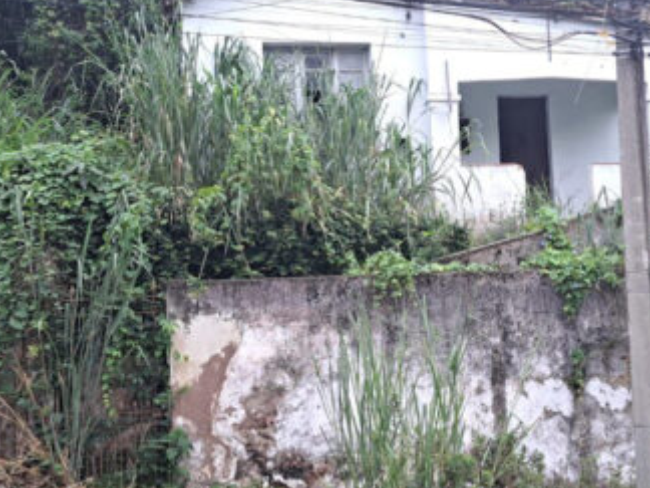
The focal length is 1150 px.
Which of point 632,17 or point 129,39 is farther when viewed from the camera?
point 129,39

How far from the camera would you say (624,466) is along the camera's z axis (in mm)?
9532

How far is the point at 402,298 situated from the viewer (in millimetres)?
9689

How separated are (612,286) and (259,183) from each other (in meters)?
3.23

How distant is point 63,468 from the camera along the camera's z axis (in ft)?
30.9

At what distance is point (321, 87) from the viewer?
11771 millimetres

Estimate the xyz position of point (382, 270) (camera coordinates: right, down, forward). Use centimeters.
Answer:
(49, 22, 976)

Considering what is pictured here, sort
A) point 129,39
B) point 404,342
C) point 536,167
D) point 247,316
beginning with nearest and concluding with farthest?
point 404,342 → point 247,316 → point 129,39 → point 536,167

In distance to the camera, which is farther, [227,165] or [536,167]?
[536,167]

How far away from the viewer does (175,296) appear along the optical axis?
977 cm

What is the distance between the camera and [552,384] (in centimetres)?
965

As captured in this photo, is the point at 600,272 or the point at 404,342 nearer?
the point at 404,342

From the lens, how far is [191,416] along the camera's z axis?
377 inches

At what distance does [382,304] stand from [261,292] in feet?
3.32

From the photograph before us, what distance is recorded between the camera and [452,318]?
31.9 feet

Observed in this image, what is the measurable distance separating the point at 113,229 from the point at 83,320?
0.79 m

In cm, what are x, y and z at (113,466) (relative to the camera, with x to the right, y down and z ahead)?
(-172, 182, 965)

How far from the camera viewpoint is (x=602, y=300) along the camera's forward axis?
384 inches

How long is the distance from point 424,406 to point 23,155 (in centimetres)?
419

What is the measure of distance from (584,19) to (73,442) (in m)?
5.30

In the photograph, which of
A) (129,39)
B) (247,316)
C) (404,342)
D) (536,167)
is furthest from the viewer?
(536,167)

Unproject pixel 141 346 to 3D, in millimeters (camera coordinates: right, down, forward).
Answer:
(-1526, 853, 9808)

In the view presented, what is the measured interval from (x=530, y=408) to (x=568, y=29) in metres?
8.90
